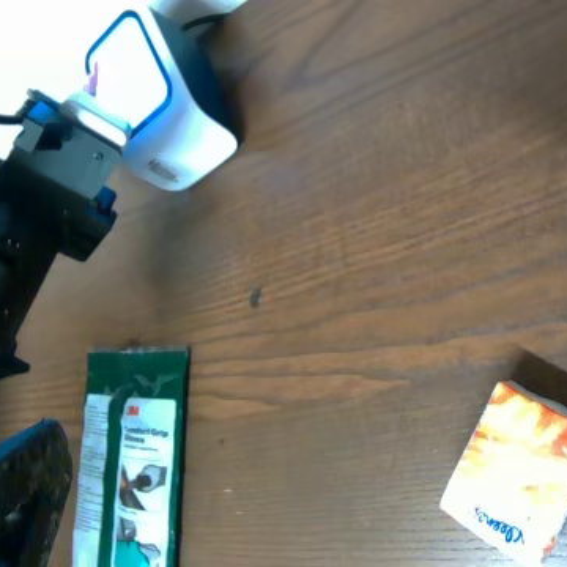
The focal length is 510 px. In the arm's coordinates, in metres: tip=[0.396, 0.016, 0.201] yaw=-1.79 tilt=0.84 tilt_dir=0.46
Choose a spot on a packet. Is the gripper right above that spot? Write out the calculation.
Packet: pixel (126, 533)
Spot straight below the gripper: (539, 417)
Gap right in the picture ≈ -0.322 m
Gap up in the picture ≈ -0.106 m
Picture right, in the arm's axes = (cos(yaw), sin(yaw)) = (cos(-1.79), sin(-1.79)) = (-0.217, -0.976)
Picture up, in the arm's axes = (-sin(yaw), cos(yaw)) = (0.976, -0.217)
Move = gap right × picture right + gap up × picture up = -0.322 × (-0.217, -0.976) + (-0.106) × (0.976, -0.217) = (-0.034, 0.337) m
New position = tip + move = (0.396, 0.016) + (-0.034, 0.337) = (0.362, 0.353) m
Length of the move = √((-0.034)² + 0.337²) = 0.339 m
Lined up (within 0.02 m)? 0.339 ≥ 0.02, so no
